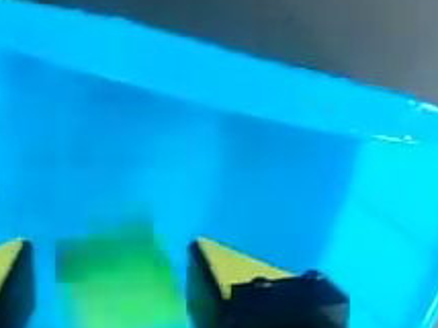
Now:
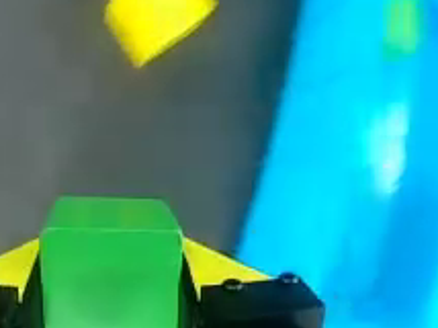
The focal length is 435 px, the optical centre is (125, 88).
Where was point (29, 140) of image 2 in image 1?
out of view
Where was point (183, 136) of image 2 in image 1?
out of view
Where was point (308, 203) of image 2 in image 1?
out of view
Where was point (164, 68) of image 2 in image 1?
out of view
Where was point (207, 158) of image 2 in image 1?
out of view
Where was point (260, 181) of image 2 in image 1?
out of view
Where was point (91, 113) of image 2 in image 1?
out of view
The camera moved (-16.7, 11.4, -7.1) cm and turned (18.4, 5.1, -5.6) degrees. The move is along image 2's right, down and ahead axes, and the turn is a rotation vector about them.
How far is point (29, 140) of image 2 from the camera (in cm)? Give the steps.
Match in image 1: out of view, so can't triangulate
Estimated depth: about 18.8 cm
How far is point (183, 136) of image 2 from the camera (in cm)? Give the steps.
Match in image 1: out of view, so can't triangulate
Estimated depth: about 19.6 cm
